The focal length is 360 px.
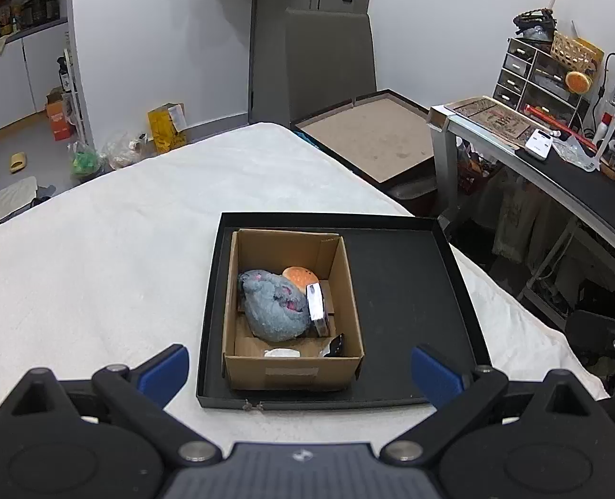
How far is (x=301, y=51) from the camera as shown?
35.17 inches

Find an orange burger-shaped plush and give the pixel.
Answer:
[301,275]

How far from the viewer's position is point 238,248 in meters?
0.477

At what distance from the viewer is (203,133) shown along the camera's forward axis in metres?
1.694

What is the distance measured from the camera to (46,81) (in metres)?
1.799

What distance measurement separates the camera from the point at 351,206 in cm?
68.2

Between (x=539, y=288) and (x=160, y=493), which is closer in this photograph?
(x=160, y=493)

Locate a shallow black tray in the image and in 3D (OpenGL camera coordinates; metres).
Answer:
(405, 308), at (0.150, -0.089, -0.521)

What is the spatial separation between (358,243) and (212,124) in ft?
4.610

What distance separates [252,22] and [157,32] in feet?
1.623

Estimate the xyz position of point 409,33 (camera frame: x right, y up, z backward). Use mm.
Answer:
(328, 694, -952)

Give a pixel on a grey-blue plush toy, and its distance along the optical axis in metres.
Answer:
[272, 306], 0.422 metres

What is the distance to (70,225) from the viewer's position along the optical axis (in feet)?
1.942

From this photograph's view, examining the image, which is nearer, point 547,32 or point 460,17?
point 547,32

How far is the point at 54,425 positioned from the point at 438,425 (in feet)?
0.265

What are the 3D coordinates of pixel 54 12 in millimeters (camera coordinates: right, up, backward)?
(-1835, 1775, -1638)

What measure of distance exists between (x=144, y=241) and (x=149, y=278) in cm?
9.2

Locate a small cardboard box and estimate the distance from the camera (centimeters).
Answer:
(291, 370), 35.5 centimeters

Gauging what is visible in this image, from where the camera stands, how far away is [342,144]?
878mm

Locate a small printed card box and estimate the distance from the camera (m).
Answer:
[317, 306], 0.417 m

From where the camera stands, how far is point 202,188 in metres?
0.700

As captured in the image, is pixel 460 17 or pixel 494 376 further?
pixel 460 17

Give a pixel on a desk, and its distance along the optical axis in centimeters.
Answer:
(567, 175), 47.1 centimeters
